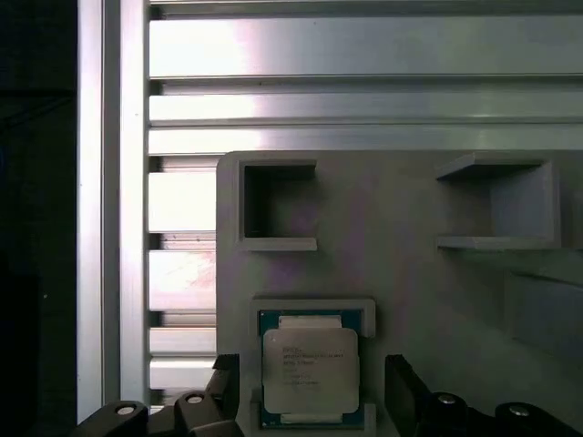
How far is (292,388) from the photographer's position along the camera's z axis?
161 mm

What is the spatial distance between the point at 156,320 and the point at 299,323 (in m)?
0.08

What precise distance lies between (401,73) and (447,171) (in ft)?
0.20

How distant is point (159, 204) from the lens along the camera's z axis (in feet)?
0.61

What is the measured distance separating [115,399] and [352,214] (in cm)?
15.5

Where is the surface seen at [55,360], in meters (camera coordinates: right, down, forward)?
(-0.657, 0.387, 1.001)

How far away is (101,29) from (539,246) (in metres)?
0.23

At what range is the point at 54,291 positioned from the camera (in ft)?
3.31

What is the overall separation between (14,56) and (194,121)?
1.19 metres

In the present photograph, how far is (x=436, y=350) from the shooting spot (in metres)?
0.18

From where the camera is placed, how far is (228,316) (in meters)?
0.18

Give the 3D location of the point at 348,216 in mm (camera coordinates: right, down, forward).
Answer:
(29, -3, 178)

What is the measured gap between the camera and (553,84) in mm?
185

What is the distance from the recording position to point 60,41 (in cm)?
102.0

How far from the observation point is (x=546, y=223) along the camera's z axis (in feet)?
0.45

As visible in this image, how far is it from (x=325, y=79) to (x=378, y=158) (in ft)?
0.16

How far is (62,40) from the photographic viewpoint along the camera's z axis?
1020mm

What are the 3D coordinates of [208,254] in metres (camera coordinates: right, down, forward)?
(-0.042, 0.017, 0.185)
